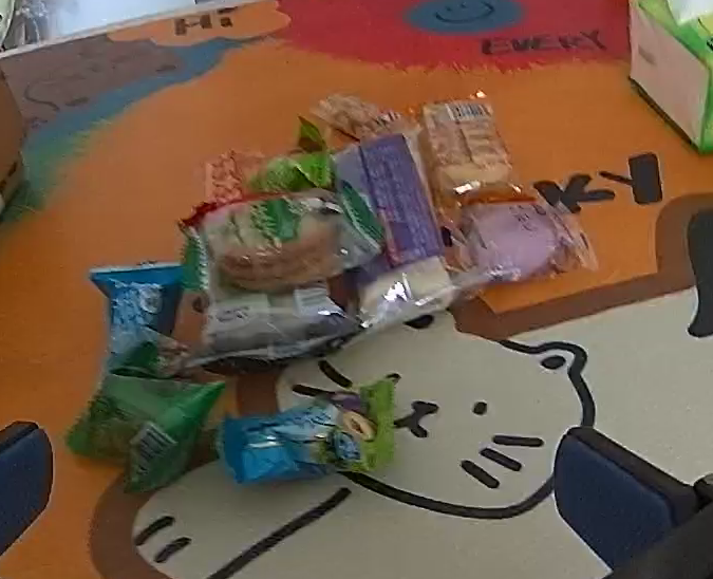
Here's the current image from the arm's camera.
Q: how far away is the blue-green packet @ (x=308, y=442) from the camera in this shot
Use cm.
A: Maybe 26.9 centimetres.
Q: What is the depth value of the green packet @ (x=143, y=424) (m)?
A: Estimated at 0.268 metres.
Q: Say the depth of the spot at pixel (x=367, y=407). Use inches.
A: I'd say 11.3 inches.
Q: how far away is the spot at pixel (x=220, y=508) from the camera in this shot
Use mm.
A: Depth: 273 millimetres.
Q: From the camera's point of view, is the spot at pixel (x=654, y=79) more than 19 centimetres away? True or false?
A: True
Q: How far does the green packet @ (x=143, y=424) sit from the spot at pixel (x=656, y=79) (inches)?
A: Somewhere around 13.8 inches.
